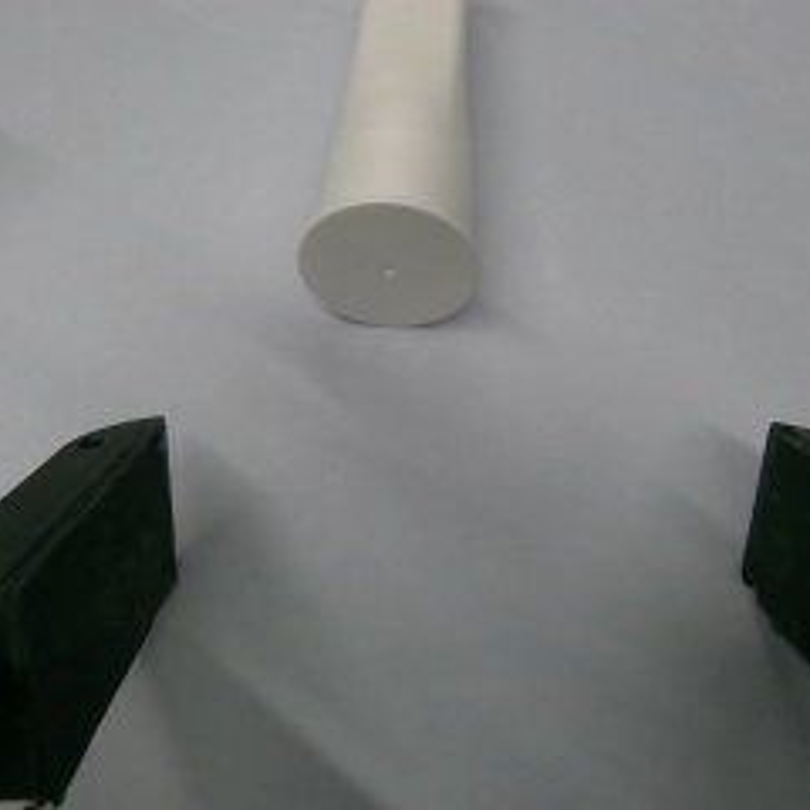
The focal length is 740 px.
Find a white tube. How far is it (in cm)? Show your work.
Location: (386, 251)
Edge pixels: (329, 163), (467, 163)
Size in the image = 467 - 329 = 138 px
True size ~ 2.1 cm
Distance = focal length * true size / size in the image = 740 * 2.1 / 138 = 11.3 cm
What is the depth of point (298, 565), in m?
0.102
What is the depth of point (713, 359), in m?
0.118
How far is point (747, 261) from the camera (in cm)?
12.8
